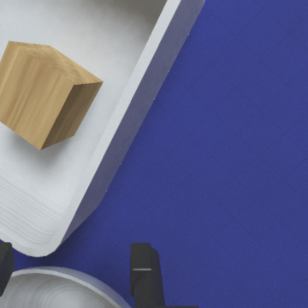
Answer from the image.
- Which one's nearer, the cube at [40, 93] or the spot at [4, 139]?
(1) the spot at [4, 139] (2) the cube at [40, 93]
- (2)
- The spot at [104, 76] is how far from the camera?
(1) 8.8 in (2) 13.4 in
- (1)
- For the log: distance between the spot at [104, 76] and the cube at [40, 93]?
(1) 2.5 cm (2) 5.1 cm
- (2)
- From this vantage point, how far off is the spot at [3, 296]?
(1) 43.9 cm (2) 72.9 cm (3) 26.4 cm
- (3)
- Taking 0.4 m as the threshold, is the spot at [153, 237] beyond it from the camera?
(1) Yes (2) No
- (2)
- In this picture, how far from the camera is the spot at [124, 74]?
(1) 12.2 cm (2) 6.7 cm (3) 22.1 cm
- (3)
